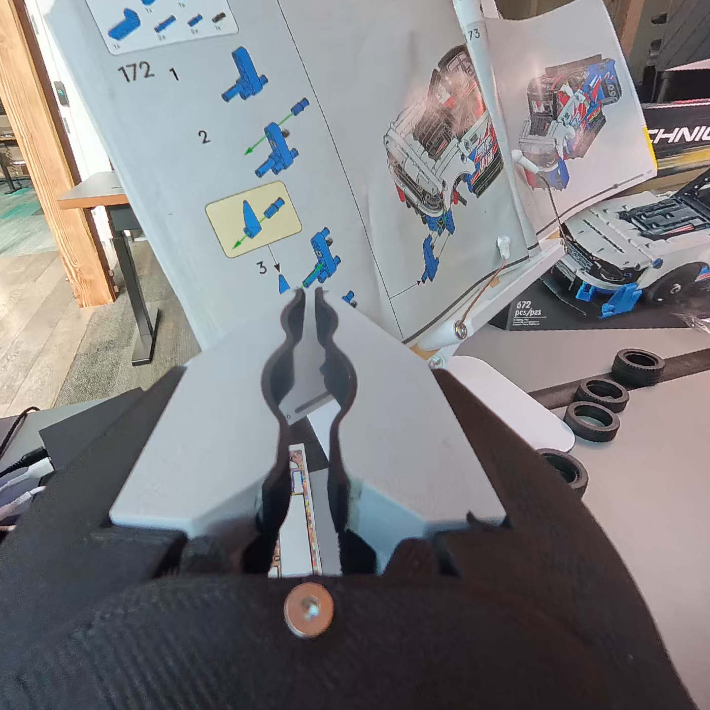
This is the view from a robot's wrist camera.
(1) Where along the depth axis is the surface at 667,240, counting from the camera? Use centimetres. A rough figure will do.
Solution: The camera is 51 cm from the surface at 667,240.
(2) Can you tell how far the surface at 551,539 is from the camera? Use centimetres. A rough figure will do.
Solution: 7 cm or so.
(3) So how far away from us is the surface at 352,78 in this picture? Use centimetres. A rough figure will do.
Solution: 20 cm or so.
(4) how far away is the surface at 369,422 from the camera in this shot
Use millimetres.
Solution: Approximately 84 mm.
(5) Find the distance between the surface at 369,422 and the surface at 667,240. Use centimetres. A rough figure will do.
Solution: Looks like 57 cm.
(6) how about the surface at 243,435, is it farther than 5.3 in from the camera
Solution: no
